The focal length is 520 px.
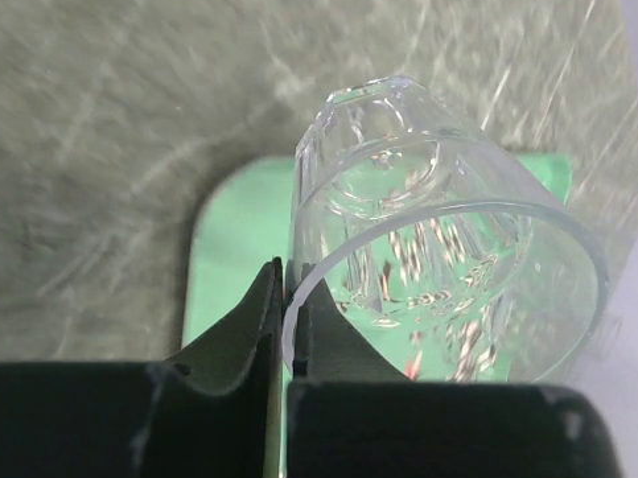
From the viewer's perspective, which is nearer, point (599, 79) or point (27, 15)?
point (27, 15)

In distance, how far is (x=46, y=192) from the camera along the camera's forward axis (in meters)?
0.209

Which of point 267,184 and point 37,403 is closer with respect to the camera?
point 37,403

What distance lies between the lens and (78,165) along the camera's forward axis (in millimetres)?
214

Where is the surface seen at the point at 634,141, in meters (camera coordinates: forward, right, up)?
(0.707, 0.438, 0.135)

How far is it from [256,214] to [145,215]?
0.208 ft

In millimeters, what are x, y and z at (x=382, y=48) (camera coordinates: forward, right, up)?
(310, 39, 116)

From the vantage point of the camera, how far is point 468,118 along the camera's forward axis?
0.400m

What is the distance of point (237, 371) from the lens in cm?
7.5

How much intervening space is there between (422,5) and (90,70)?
0.212 meters

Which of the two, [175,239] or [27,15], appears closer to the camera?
[27,15]

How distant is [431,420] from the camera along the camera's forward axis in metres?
0.032

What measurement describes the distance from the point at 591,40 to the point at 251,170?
0.420 meters

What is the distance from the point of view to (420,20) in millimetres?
324

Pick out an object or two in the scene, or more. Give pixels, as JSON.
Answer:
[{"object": "glass", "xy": [439, 239]}]

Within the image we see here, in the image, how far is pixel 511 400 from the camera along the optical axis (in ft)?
0.106

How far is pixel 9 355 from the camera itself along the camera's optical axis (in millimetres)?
223

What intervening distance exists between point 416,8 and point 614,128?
1.450ft
